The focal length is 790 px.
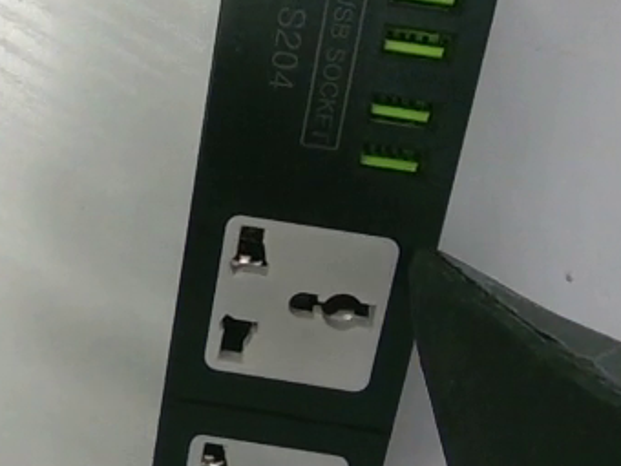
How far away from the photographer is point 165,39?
0.555 feet

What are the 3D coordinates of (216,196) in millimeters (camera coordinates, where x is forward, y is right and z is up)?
(151, -18, 7)

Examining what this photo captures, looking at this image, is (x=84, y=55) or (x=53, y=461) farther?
(x=53, y=461)

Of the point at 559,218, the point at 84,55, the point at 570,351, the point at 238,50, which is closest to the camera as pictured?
the point at 570,351

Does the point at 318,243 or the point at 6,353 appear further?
the point at 6,353

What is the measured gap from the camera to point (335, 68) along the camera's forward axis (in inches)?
5.69

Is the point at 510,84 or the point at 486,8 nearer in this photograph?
the point at 486,8

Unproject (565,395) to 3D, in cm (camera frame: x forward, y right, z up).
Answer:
(9.4, 2.7, -1.8)

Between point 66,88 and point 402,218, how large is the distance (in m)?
0.079

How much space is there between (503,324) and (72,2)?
0.113m

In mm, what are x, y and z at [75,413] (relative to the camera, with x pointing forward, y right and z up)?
(199, -60, -46)

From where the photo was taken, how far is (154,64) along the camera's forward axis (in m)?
0.171

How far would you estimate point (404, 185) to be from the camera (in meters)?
0.154

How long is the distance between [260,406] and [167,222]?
0.048 meters

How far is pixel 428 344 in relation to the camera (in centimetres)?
14.3

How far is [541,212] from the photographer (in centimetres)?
19.0

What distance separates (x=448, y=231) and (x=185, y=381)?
70 millimetres

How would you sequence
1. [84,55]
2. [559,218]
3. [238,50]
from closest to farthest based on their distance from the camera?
1. [238,50]
2. [84,55]
3. [559,218]

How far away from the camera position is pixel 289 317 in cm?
16.1

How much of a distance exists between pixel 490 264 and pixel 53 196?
0.338 ft

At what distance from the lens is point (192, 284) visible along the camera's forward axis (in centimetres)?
15.6

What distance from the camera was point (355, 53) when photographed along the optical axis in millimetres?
144
